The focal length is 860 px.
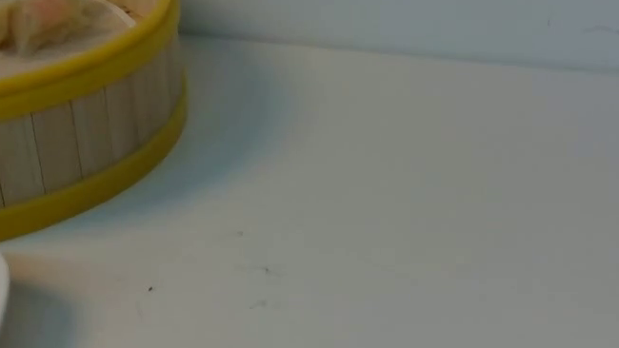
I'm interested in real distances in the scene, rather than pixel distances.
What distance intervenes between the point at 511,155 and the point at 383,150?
7.3 centimetres

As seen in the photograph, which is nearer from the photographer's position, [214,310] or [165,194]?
[214,310]

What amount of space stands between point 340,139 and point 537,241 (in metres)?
0.13

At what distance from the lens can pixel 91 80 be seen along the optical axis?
39.6 cm

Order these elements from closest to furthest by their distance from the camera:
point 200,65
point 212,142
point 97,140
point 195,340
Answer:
point 195,340 < point 97,140 < point 212,142 < point 200,65

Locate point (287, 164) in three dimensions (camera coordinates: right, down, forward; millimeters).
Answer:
(-12, -5, 465)

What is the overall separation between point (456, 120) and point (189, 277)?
20.9 centimetres

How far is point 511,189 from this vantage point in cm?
45.1

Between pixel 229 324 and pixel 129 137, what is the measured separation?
12.0 cm

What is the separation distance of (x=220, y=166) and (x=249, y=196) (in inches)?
1.25

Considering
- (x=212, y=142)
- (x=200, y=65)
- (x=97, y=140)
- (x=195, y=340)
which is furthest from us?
(x=200, y=65)

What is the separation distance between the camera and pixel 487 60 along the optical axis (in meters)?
0.58

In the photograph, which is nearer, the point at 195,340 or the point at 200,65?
the point at 195,340

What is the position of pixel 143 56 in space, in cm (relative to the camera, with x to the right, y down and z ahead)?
(-7.8, -5.5, 42.3)

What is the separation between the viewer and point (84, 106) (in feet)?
1.30

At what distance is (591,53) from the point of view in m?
0.57

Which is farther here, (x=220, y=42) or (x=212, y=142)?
(x=220, y=42)

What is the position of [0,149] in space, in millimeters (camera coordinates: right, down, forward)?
(-129, -10, 380)

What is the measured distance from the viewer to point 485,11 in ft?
1.86

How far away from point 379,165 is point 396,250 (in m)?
0.08

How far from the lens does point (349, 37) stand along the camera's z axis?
59.1 centimetres

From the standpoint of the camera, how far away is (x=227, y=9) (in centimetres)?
59.3

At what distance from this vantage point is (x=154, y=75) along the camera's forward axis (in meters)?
0.44
